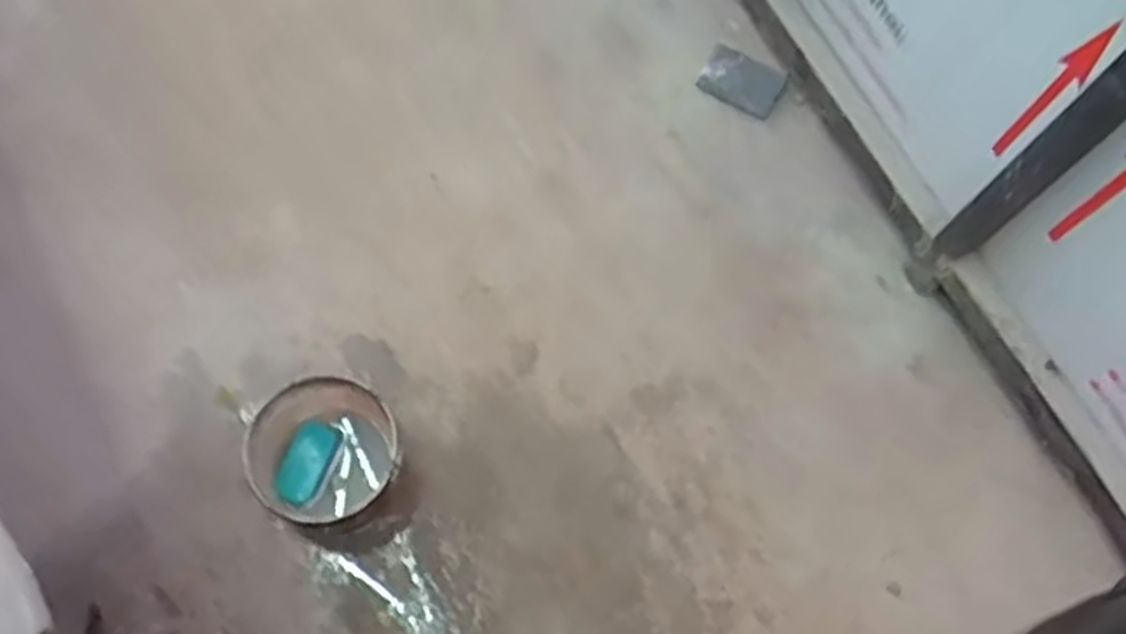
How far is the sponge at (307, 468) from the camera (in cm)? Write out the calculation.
Endpoints: (324, 422), (287, 503)
Physical span ≈ 12.4 cm
Apparent span = √((324 - 287)² + (503 - 422)²) = 89 px
Focal length ≈ 940 px
Depth = focal length · physical span / apparent span = 940 · 12.4 / 89 = 131.0 cm
